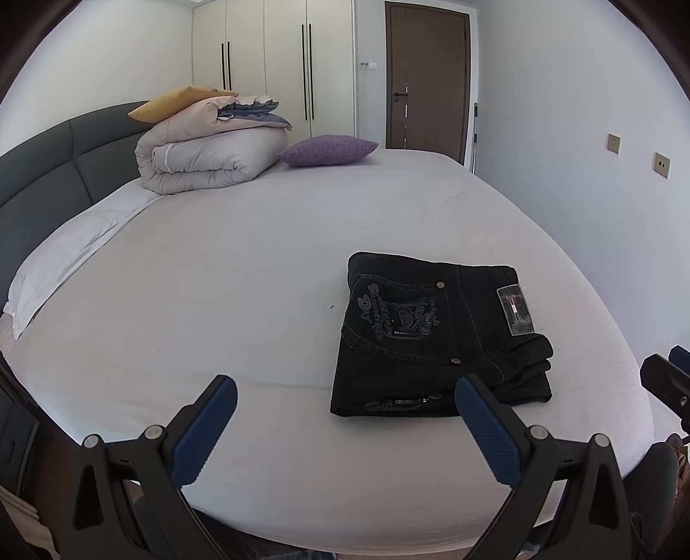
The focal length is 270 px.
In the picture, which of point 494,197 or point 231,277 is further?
point 494,197

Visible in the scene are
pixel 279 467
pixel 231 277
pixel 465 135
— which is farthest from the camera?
pixel 465 135

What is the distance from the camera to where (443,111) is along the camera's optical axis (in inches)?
83.32

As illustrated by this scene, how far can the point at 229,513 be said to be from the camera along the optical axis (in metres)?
0.13

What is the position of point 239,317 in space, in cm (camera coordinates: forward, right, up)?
(30.8, -13.1, -4.6)

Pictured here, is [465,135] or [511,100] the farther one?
[465,135]

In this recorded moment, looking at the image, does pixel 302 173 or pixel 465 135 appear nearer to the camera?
pixel 302 173

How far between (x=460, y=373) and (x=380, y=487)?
119 mm

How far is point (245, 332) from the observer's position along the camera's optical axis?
0.29 meters

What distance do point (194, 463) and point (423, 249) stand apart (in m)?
0.42

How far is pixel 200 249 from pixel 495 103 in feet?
8.22

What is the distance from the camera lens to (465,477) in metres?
0.15

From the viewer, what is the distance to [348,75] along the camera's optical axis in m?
1.71

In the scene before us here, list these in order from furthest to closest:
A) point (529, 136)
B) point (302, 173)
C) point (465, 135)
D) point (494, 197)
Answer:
point (465, 135) → point (529, 136) → point (302, 173) → point (494, 197)

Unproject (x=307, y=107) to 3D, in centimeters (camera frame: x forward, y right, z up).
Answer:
(181.9, -30.0, 141.7)

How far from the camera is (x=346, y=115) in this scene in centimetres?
190.0

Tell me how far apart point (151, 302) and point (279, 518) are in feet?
1.18

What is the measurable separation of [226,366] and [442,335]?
0.22 m

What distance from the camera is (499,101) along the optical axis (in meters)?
1.59

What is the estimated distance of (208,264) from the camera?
0.41 m

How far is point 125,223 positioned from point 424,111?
2577mm

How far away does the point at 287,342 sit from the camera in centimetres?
27.8

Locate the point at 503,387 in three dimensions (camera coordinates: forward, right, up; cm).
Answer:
(20.1, 14.9, -9.8)
